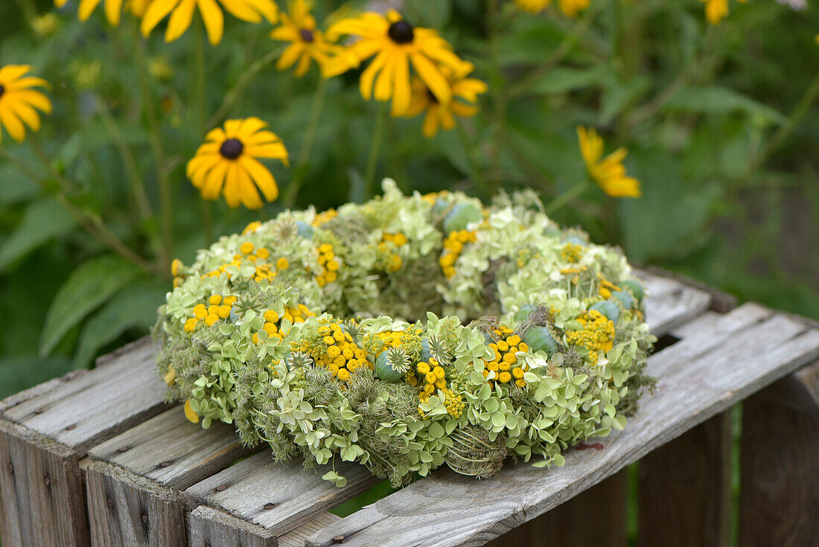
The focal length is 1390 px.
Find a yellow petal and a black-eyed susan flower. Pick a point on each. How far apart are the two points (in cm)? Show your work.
Yellow petal: at (401, 87), depth ~ 103.8 cm
Black-eyed susan flower: at (394, 57), depth ~ 103.5 cm
Offset across the image ~ 2.2 cm
Depth offset = 103.8 - 103.5 = 0.3 cm
Straight-line distance = sqrt(offset across the image**2 + depth offset**2) = sqrt(2.2**2 + 0.3**2) = 2.2 cm
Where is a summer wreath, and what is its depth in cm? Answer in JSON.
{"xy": [409, 335], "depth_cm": 82.6}
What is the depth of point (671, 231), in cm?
137.7
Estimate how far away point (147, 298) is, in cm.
112.8
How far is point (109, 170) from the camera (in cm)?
134.9
